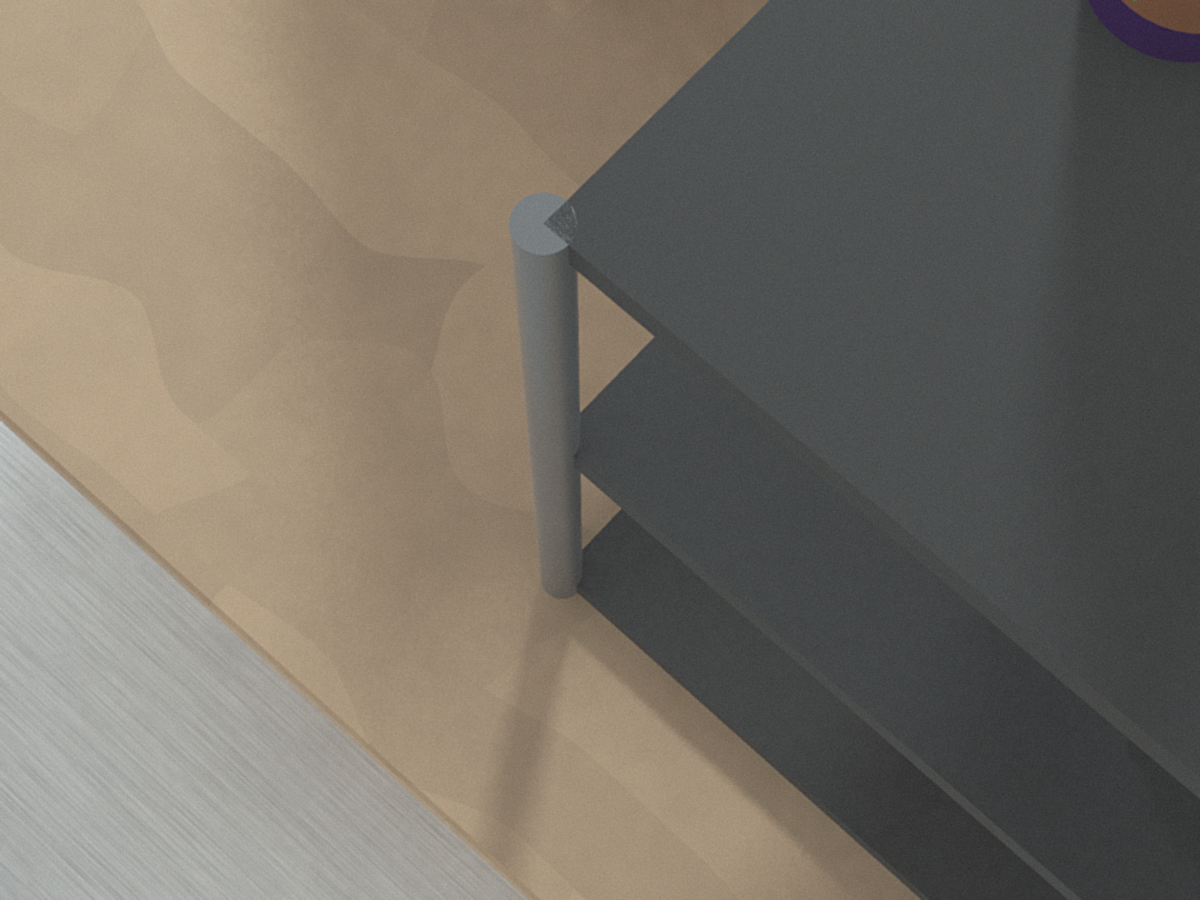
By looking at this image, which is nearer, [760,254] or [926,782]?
[760,254]

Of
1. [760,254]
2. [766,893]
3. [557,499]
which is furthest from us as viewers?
[766,893]

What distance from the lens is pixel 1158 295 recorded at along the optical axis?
0.516 meters

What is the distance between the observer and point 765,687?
834mm

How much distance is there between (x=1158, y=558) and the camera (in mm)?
494

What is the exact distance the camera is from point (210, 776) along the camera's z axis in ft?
5.219

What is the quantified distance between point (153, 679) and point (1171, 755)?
1241 mm

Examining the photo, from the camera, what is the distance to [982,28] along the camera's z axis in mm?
541

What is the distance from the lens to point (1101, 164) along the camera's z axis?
0.528 metres

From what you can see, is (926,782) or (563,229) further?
(926,782)

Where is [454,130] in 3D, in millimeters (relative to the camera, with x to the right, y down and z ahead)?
(-67, -146, 928)

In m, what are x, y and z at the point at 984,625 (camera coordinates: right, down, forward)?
(0.126, 0.058, 0.666)

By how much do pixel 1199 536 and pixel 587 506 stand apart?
0.405 metres

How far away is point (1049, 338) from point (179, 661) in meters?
1.211

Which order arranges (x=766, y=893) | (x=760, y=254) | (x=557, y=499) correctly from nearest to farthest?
(x=760, y=254) < (x=557, y=499) < (x=766, y=893)

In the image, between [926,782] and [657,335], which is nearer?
[657,335]

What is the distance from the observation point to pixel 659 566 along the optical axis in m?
0.850

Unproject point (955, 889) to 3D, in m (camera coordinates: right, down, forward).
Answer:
(0.142, 0.175, 0.809)

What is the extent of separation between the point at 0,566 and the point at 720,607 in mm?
962

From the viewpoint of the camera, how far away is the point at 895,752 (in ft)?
2.710

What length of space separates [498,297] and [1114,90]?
41.0cm

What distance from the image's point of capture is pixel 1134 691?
1.588ft

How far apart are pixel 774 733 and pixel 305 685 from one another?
0.196m
